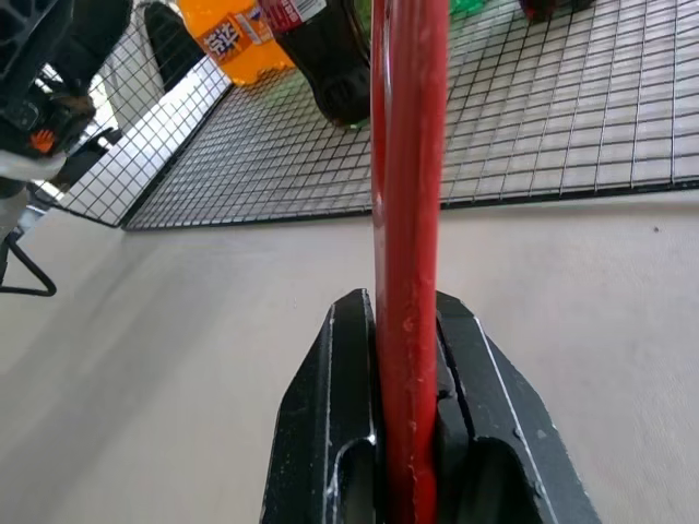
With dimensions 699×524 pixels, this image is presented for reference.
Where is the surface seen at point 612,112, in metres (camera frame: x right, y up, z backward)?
(0.116, 0.064, -0.185)

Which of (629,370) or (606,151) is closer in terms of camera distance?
(629,370)

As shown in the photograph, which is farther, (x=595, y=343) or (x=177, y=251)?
(x=177, y=251)

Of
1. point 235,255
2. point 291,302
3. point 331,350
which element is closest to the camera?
point 331,350

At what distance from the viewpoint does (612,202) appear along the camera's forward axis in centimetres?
16.1

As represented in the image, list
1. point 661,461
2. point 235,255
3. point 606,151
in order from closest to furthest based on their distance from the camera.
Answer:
point 661,461
point 606,151
point 235,255

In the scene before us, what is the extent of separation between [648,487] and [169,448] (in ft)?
0.612

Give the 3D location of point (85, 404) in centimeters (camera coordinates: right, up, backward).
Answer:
(-15.7, -8.7, -25.9)

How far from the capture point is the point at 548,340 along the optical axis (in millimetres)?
144

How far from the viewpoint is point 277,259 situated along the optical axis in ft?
0.814

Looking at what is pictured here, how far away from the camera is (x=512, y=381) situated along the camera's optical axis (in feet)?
0.215

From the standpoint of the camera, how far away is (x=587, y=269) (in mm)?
152

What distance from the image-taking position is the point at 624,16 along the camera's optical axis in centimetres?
22.1

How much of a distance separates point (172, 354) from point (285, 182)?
130mm

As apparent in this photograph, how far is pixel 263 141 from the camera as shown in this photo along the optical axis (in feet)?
1.147

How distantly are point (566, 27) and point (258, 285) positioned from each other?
0.739 feet

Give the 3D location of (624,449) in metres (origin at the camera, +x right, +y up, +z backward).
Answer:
(0.077, -0.052, -0.117)

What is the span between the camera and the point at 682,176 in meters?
0.152

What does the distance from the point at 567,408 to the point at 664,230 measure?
0.071 metres

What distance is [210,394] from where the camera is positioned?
0.688 feet

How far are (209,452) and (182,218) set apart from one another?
0.676 feet

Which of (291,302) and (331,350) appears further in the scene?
(291,302)

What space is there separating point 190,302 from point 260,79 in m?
0.283
